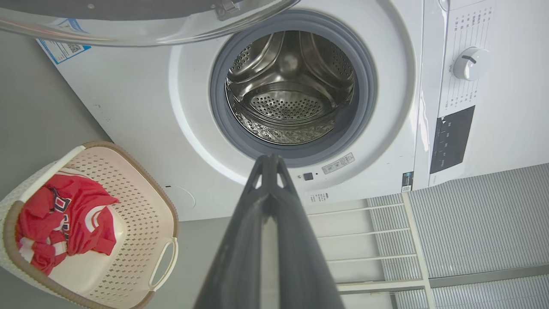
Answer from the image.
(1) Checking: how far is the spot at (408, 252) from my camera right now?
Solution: 1554 mm
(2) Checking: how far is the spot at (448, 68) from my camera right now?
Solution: 375 mm
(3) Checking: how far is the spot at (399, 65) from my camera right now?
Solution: 382 mm
